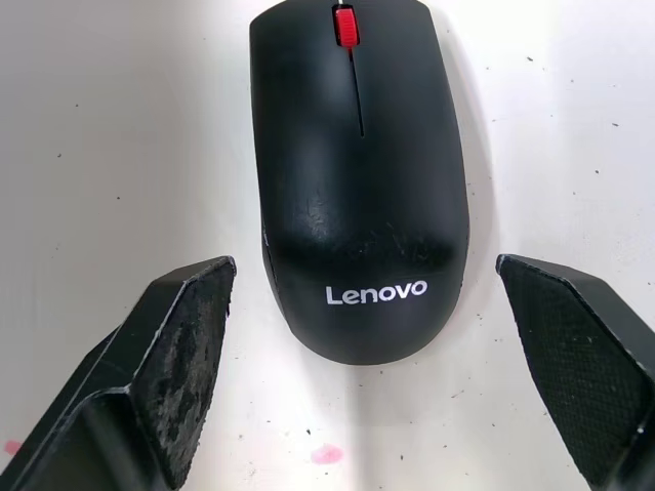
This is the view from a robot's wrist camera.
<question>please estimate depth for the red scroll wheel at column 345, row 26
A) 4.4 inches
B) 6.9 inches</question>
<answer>A</answer>
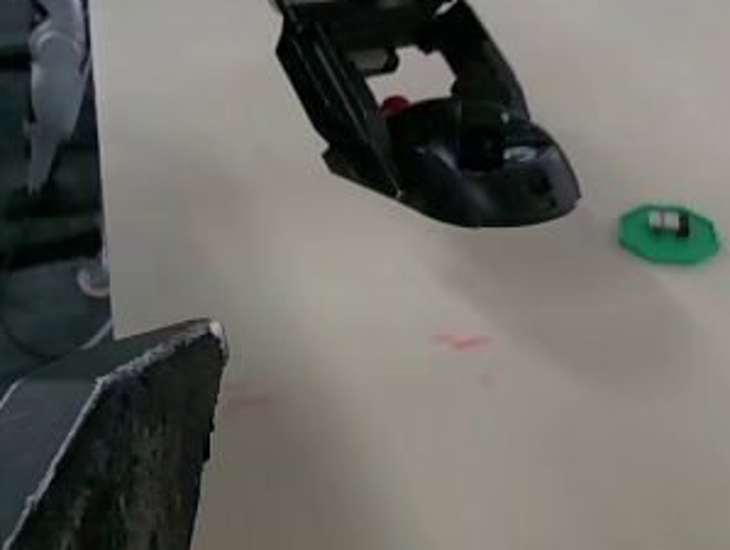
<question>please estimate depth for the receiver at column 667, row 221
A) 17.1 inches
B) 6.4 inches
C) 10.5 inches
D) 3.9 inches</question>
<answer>A</answer>
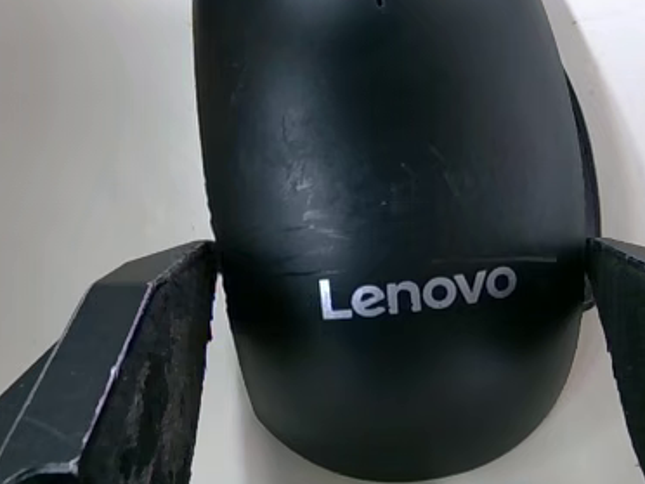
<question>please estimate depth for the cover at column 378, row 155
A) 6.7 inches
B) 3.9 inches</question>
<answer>B</answer>
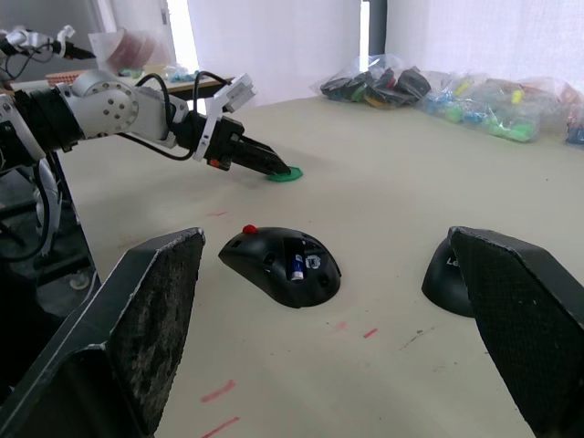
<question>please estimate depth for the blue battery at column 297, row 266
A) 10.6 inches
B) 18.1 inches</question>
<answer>A</answer>
